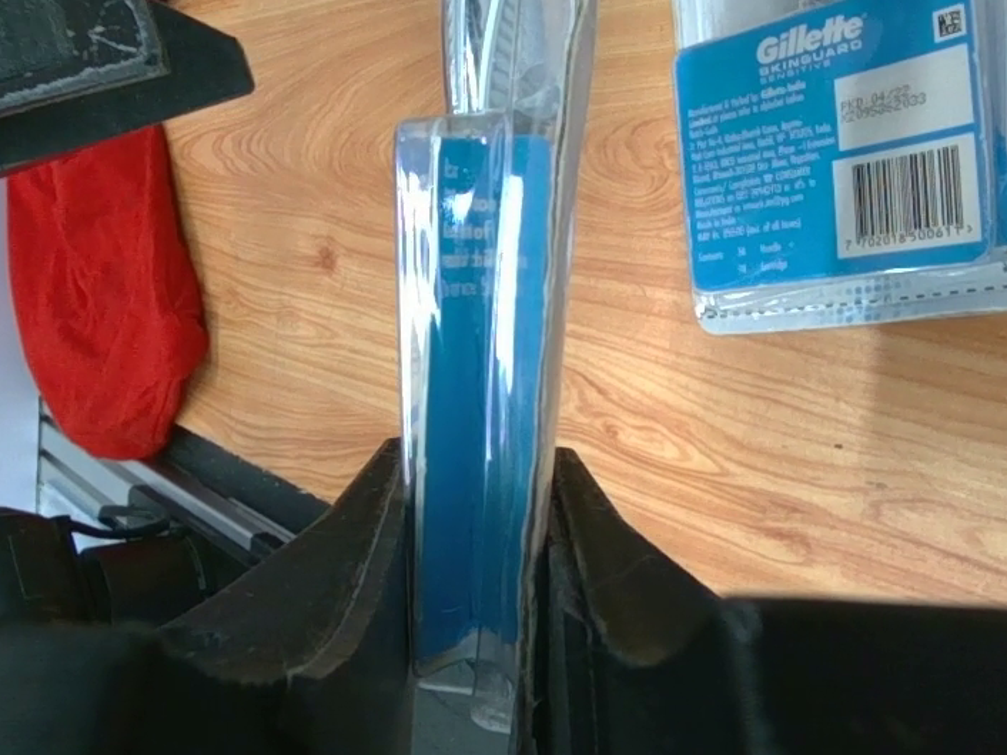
the barcode at pixel column 907, row 206 measured width (centimeters)	3.1
proximity winner the barcode at pixel column 907, row 206 vs the red cloth	barcode
